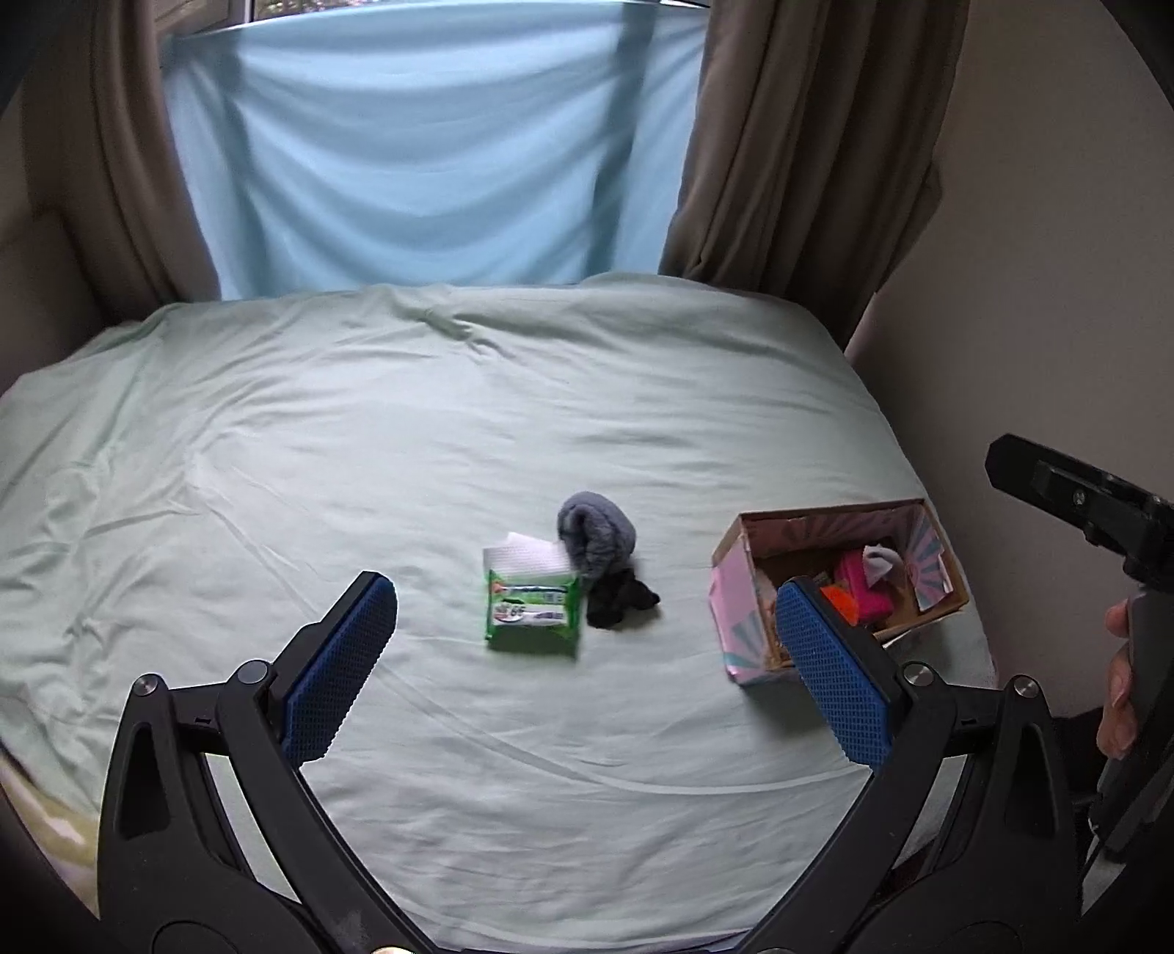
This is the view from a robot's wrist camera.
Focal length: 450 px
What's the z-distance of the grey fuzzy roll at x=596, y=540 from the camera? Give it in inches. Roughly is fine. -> 20 in
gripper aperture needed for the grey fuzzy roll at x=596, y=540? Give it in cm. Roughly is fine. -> 8 cm
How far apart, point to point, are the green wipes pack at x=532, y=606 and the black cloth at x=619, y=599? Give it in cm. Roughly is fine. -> 10 cm
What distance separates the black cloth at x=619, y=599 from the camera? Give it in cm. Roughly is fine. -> 51 cm
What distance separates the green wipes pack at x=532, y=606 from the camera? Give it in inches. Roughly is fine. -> 19 in
